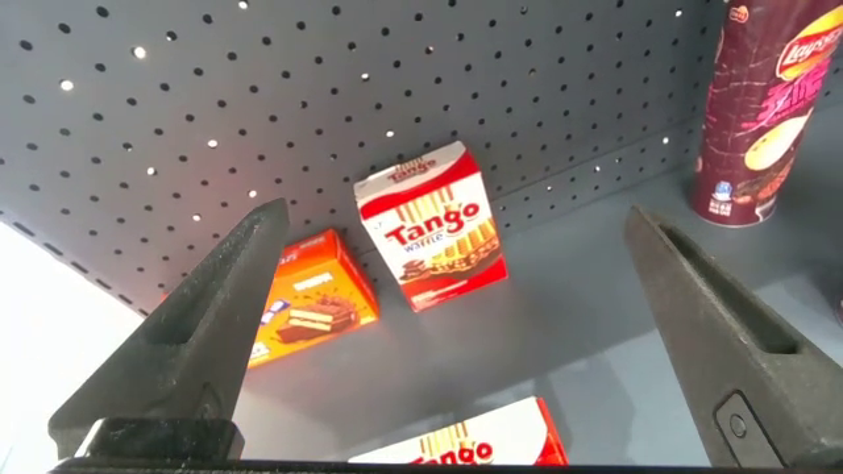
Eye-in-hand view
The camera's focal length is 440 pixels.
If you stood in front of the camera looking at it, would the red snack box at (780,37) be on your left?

Yes.

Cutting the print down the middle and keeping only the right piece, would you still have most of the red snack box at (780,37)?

Yes.

